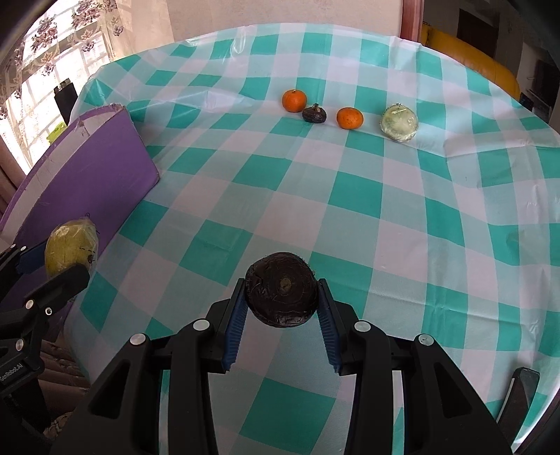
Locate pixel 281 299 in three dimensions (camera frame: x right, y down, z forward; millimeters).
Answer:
(0, 34, 108)

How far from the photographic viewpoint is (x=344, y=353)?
0.221ft

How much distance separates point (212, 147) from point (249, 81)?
20.6cm

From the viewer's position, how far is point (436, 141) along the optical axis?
268 mm

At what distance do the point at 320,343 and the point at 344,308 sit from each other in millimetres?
73

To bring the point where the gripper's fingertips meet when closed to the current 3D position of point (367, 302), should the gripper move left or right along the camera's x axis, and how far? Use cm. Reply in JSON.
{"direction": "right", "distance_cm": 6.9}

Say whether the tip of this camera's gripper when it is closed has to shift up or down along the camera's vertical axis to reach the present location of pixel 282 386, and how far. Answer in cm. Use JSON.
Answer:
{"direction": "down", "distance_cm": 7.8}

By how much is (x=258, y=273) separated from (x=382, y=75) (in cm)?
40.9

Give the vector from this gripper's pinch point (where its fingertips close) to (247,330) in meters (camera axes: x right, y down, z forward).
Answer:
(-0.028, 0.040, 0.026)

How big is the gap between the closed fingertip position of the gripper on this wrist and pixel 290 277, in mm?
21

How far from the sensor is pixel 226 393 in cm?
12.7

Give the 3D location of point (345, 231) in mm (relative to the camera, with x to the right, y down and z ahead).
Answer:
(61, 0, 199)

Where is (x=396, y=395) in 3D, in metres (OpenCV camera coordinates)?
(0.088, 0.125, 0.112)

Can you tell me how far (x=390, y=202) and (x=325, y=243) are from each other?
94 mm

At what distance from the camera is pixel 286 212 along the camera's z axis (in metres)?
0.21

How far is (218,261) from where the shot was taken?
18.9cm

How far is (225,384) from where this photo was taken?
0.430 ft

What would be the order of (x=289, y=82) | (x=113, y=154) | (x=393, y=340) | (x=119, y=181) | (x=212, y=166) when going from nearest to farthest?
(x=393, y=340) < (x=113, y=154) < (x=119, y=181) < (x=212, y=166) < (x=289, y=82)

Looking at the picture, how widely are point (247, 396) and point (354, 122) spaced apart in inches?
13.92

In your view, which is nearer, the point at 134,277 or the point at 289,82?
the point at 134,277

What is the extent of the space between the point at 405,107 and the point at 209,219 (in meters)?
0.32

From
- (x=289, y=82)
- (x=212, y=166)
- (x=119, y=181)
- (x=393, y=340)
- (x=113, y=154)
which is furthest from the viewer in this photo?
(x=289, y=82)

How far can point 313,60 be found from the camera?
1.022 feet

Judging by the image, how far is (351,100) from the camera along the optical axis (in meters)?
0.32

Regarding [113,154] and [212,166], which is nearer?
[113,154]

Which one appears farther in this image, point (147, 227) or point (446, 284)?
point (147, 227)

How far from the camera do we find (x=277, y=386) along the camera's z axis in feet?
0.43
